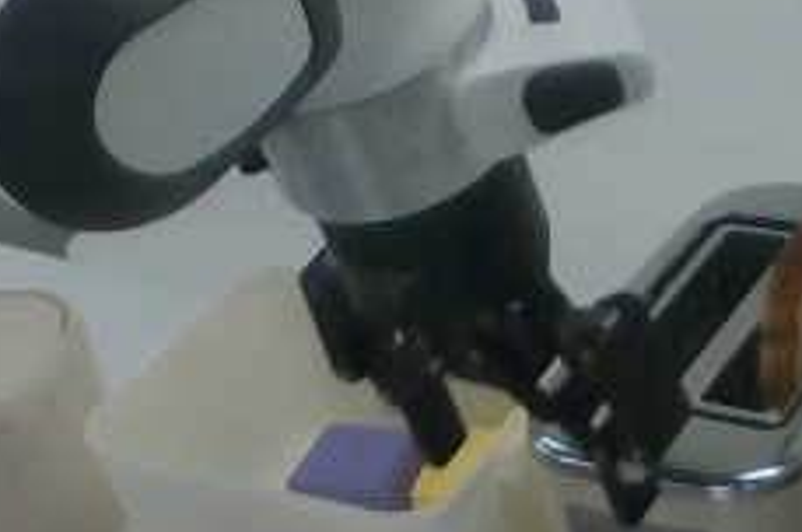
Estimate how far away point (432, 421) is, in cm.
82.9
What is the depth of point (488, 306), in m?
0.715
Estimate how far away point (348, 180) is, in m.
0.670
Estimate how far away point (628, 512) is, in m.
0.779
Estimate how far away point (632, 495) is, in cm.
77.3
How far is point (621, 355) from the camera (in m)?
0.716
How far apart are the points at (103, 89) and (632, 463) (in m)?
0.274
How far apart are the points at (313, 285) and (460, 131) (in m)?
0.138
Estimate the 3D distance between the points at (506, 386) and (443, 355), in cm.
3.3
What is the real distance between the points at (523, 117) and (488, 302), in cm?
7.3
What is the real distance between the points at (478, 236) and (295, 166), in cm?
6.6
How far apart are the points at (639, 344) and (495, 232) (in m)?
0.065
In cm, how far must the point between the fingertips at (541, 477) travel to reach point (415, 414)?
5.4
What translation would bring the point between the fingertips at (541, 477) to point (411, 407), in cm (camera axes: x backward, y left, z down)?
0.0, 5.0, -2.7
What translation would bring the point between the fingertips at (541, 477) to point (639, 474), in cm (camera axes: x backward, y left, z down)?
5.2, -3.2, -0.5
